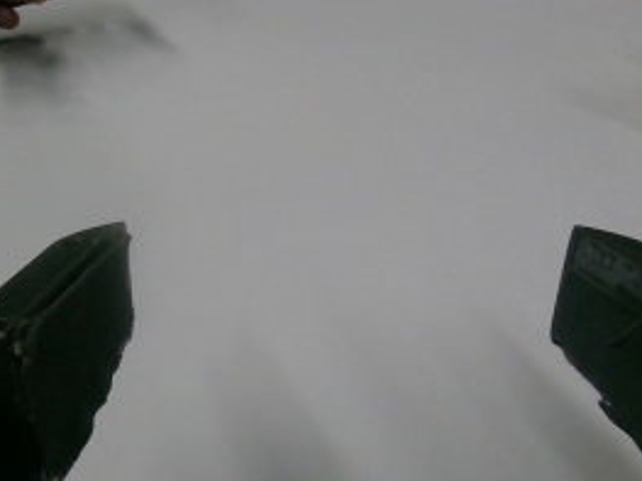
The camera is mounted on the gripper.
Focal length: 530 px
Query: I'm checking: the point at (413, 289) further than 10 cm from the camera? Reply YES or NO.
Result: YES
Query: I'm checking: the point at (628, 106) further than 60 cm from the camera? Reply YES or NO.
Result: NO
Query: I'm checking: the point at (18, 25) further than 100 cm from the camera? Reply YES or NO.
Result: NO
